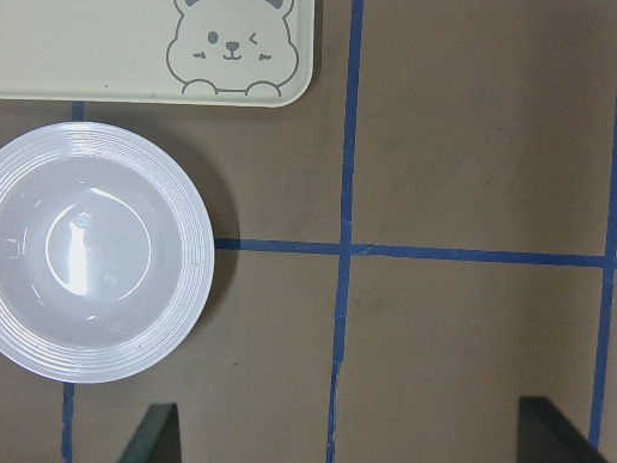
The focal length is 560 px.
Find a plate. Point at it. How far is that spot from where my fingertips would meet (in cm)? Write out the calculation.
Where the fingertips would meet: at (344, 412), depth: about 16.0 cm
Plate: at (84, 238), depth: about 49.8 cm
Ahead = object depth - fingertip depth = 49.8 - 16.0 = 33.8 cm
Right of the fingertips: about -20.8 cm
Down from the fingertips: about -3.4 cm
Straight-line distance = sqrt(ahead^2 + right^2 + down^2) = sqrt(33.8^2 + (-20.8)^2 + (-3.4)^2) = 39.8 cm
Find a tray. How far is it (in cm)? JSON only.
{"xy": [124, 13], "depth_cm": 49.0}
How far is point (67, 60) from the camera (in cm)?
49.3
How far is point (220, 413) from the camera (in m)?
0.510
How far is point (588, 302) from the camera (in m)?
0.500
